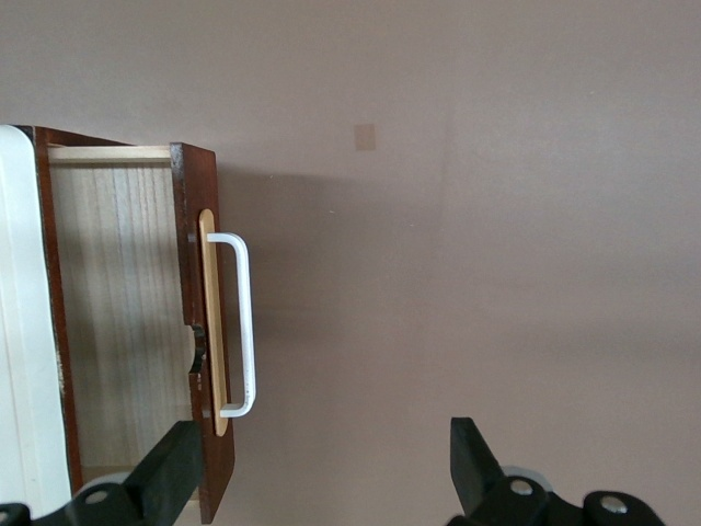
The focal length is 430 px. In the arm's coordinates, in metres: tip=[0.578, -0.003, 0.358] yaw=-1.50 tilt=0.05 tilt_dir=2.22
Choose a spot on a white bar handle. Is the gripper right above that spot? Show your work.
White bar handle: pixel (232, 410)
Where the gripper would land: (353, 256)
Error right in the image ~ -0.099 m
Error up in the image ~ -0.103 m
Image right, in the arm's axes = (cos(yaw), sin(yaw)) = (cos(-1.50), sin(-1.50)) = (0.071, -0.997)
Image up, in the arm's axes = (-sin(yaw), cos(yaw)) = (0.997, 0.071)
Move = error right * image right + error up * image up = -0.099 * (0.071, -0.997) + (-0.103) * (0.997, 0.071) = (-0.110, 0.091) m
Target = tip + move = (0.578, -0.003) + (-0.110, 0.091) = (0.468, 0.088) m
Distance to move = sqrt((-0.110)**2 + 0.091**2) = 0.143 m
Lined up (within 0.02 m)? 0.143 >= 0.02, so no
